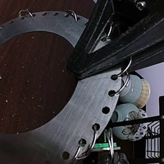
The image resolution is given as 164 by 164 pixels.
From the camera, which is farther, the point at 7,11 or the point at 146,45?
the point at 7,11

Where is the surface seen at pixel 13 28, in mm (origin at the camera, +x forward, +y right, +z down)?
(158, -64, -46)

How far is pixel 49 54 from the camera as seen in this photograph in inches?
19.62

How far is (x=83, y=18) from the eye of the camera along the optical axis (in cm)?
14.7

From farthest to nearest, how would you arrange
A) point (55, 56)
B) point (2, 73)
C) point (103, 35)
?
point (55, 56) → point (2, 73) → point (103, 35)

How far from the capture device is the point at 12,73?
1.323 feet

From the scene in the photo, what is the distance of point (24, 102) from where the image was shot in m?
0.414

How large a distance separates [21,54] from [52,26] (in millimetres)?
305

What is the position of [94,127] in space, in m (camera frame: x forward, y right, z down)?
(0.101, 0.006, 0.025)

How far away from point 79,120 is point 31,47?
1.277ft

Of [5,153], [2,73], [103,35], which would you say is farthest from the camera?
[2,73]

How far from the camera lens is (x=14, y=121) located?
384 millimetres

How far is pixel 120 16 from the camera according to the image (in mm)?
132

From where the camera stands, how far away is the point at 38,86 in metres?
0.452

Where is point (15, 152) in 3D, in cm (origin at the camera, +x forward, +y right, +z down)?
(9.9, -3.9, 4.1)

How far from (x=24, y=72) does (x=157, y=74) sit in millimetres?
595

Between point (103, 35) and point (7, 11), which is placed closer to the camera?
point (103, 35)

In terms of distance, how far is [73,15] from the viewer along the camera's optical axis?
0.151 meters

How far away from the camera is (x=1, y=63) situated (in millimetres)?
385

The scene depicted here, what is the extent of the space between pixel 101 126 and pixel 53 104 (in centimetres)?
38.7

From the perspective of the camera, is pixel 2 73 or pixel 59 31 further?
pixel 2 73

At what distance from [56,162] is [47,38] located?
447 millimetres

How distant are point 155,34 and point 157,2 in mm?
21
